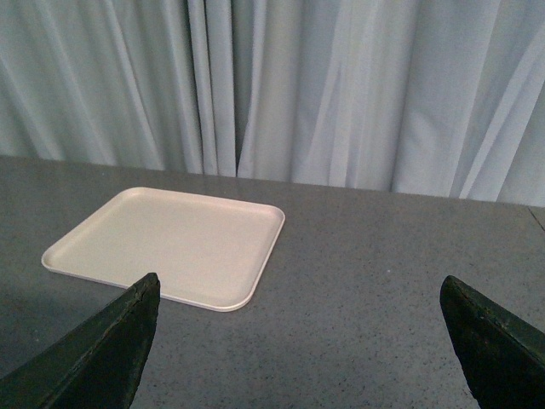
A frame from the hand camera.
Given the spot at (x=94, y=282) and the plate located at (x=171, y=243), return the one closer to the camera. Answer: The spot at (x=94, y=282).
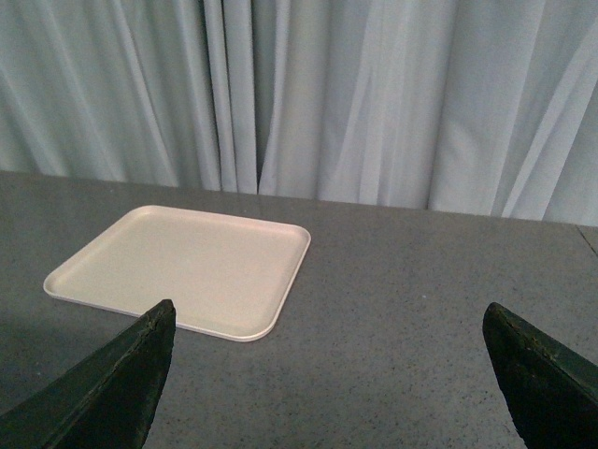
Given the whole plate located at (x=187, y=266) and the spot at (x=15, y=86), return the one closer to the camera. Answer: The whole plate located at (x=187, y=266).
